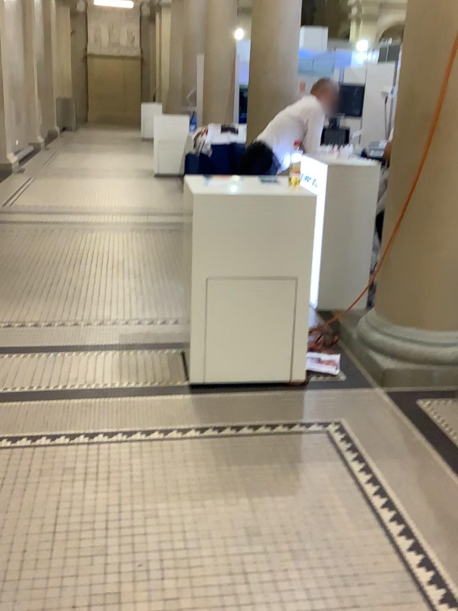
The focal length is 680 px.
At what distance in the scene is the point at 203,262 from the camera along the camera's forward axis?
3199mm

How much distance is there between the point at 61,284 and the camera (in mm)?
4953

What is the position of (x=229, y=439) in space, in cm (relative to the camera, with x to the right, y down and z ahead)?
(0, 58, 297)

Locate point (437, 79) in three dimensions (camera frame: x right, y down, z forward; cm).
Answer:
(100, -108, 318)

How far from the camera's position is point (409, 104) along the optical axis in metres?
3.29

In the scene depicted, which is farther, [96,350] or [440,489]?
[96,350]

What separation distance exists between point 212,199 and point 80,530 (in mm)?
1571

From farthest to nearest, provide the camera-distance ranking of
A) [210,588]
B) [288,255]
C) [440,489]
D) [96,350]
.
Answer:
[96,350], [288,255], [440,489], [210,588]

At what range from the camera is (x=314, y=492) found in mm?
2592

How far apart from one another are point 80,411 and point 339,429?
1189 mm

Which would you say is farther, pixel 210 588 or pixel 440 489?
pixel 440 489

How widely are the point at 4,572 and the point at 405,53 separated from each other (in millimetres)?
2804

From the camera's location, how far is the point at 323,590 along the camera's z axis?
6.87 feet

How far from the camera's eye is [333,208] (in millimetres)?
4506

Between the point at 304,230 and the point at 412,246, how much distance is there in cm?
64

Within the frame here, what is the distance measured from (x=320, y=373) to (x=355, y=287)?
3.24 feet

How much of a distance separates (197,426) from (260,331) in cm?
61

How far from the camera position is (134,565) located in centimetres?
217

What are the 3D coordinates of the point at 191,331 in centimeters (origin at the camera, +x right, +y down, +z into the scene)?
(-19, 13, 331)

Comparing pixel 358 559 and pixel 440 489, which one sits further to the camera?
pixel 440 489

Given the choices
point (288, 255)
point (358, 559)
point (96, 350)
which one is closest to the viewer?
point (358, 559)

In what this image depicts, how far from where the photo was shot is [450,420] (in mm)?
3194

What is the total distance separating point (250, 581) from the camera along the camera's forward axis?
213cm
